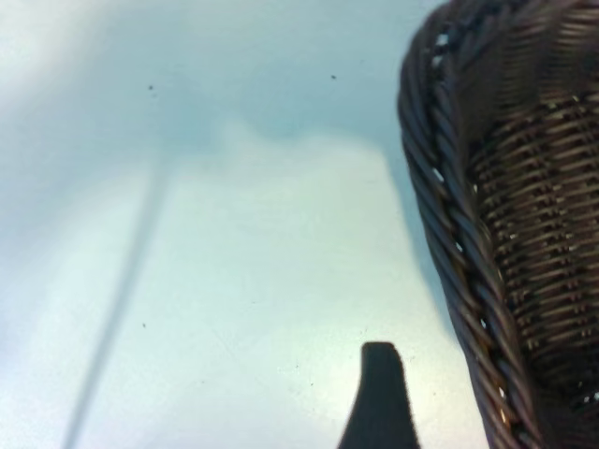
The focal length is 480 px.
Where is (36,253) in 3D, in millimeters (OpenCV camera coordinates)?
(-147, 22, 266)

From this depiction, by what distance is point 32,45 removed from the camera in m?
0.255

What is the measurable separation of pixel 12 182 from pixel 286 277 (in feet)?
0.512

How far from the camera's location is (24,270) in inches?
10.59

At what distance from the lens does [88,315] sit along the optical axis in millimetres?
269

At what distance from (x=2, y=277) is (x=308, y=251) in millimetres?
171

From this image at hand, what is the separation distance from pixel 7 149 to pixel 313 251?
6.81 inches

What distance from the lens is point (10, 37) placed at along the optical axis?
255 millimetres

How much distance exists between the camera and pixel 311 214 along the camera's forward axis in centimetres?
25.2

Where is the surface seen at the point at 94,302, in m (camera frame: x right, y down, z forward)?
(-0.116, 0.050, 0.268)

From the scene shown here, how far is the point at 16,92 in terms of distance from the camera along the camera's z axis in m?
0.258

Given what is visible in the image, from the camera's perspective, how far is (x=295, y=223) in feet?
0.832

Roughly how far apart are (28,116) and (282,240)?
15.0 centimetres

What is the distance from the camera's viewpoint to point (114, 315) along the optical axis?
26.7 centimetres

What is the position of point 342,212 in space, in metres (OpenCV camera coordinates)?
(0.019, 0.000, 0.251)

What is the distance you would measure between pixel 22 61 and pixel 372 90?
0.184 meters

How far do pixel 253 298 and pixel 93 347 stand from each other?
0.313 feet

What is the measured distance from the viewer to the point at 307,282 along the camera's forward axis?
0.840ft
